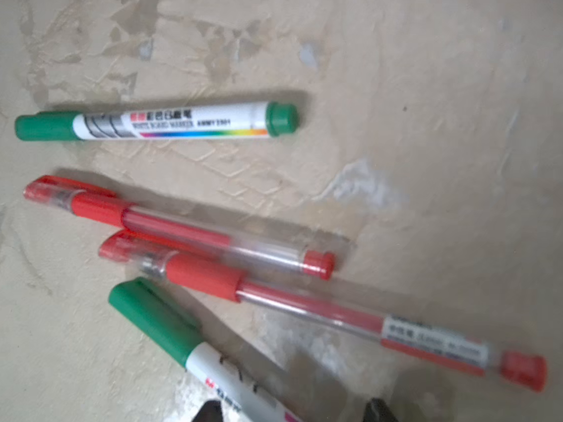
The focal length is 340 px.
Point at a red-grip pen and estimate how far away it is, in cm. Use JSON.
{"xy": [409, 337], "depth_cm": 9.0}
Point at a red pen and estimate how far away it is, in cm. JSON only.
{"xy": [95, 203], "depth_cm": 13.6}
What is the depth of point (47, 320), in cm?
15.9
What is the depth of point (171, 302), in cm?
13.0
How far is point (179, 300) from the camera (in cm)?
12.9
